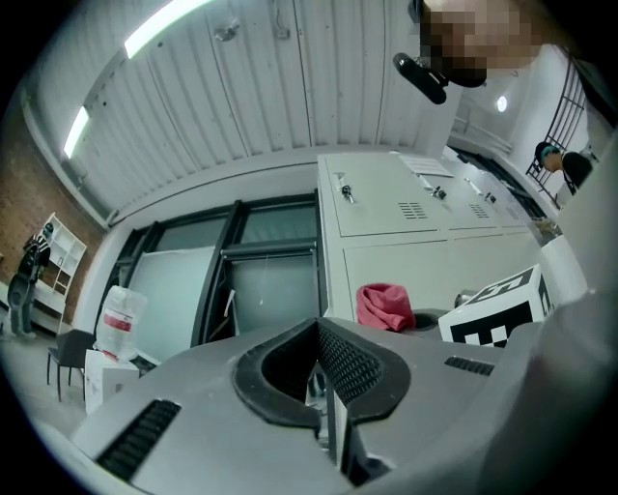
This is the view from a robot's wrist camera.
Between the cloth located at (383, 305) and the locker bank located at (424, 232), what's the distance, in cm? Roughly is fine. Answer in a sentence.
The segment joining the cloth located at (383, 305) and the locker bank located at (424, 232) has a length of 26 centimeters.
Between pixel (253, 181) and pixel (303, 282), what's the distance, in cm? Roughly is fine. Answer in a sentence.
The segment joining pixel (253, 181) and pixel (303, 282) has a length of 118 centimeters.
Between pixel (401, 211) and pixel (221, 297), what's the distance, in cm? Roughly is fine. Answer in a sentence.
The segment joining pixel (401, 211) and pixel (221, 297) has a length of 132 centimeters.
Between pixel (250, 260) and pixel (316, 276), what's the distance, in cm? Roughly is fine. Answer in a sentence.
The segment joining pixel (250, 260) and pixel (316, 276) has a length of 61 centimeters.
